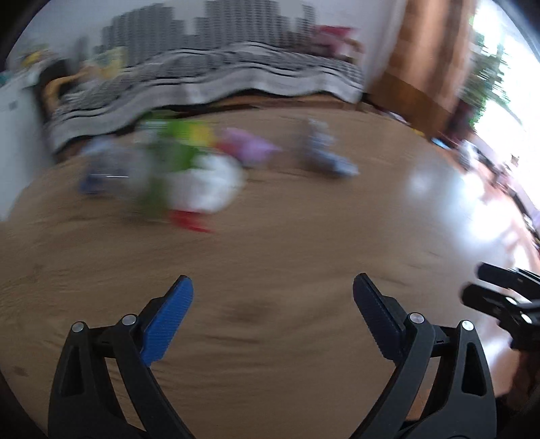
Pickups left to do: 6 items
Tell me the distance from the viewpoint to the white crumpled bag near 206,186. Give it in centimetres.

Somewhere near 22.0 centimeters.

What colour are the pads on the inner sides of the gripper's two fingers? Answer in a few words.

Bright blue

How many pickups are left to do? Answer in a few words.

6 items

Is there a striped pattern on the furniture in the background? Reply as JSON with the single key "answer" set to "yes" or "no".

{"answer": "yes"}

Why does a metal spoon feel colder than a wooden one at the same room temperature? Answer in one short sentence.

Metal conducts heat away from your hand faster than wood does.

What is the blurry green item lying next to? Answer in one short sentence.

It is next to a white crumpled item.

